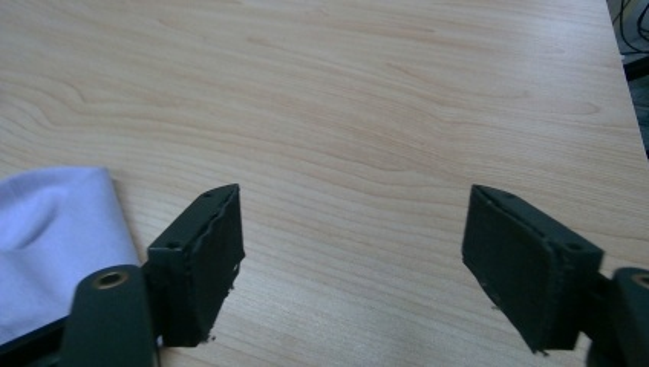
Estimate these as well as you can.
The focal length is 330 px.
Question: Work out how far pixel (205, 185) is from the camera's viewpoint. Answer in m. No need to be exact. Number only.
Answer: 0.18

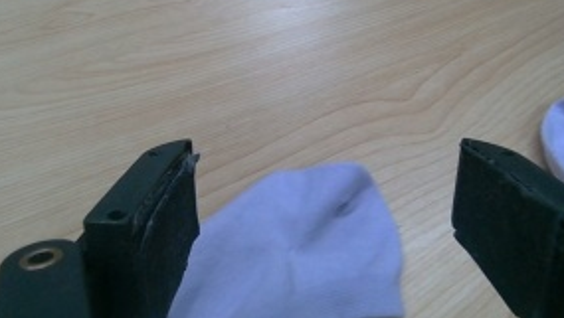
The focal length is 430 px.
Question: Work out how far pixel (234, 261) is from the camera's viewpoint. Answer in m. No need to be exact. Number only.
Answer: 0.17

